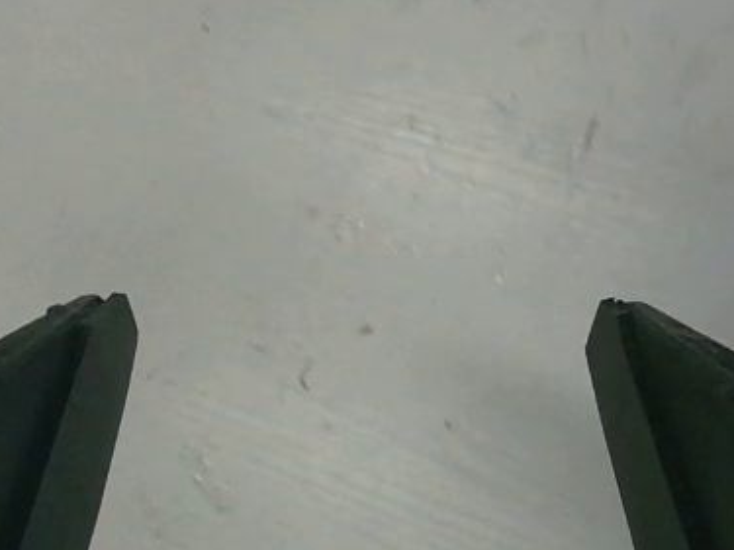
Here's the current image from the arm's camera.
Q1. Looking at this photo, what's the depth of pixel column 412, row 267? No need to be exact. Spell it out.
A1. Twenty-nine centimetres.

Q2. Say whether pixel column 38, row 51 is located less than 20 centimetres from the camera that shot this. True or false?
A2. False.

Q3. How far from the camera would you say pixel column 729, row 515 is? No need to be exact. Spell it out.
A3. Ten centimetres.

